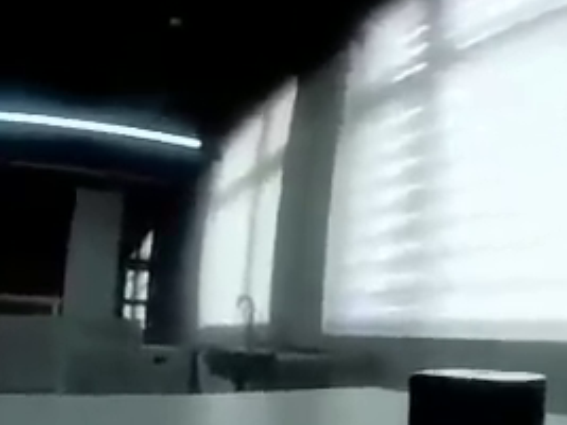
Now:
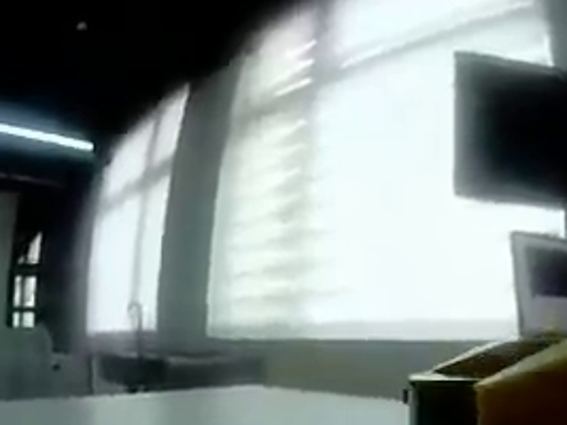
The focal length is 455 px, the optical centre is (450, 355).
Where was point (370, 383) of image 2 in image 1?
hidden
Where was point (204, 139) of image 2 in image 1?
[316, 130]
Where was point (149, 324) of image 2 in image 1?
[262, 318]
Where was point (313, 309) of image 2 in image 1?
[443, 304]
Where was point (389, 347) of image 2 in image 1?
[525, 348]
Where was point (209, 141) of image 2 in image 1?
[321, 132]
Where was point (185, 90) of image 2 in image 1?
[294, 82]
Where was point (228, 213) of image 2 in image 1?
[345, 204]
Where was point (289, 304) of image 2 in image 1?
[415, 299]
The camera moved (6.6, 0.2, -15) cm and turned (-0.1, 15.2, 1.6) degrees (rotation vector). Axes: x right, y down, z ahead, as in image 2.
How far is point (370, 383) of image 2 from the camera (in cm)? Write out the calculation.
Match in image 1: hidden, so can't triangulate
Estimated depth ≈ 156.1 cm
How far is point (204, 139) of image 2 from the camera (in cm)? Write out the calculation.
Match in image 1: (316, 130)
Lens distortion: too large to triangulate
Estimated depth ≈ 215.5 cm
